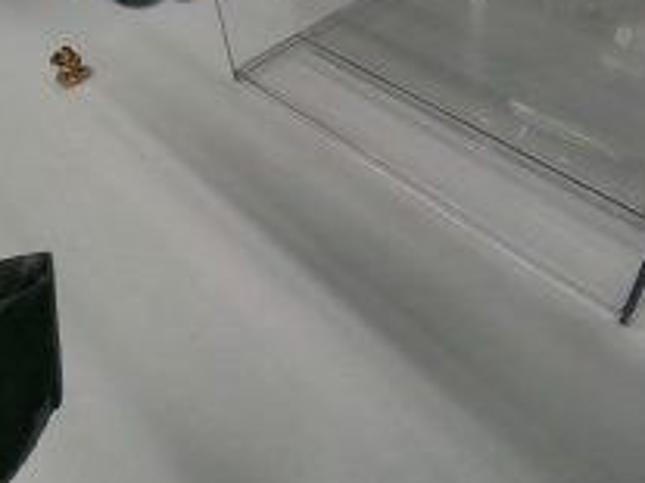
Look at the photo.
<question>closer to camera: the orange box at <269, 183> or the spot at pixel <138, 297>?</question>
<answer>no orange box in this image</answer>
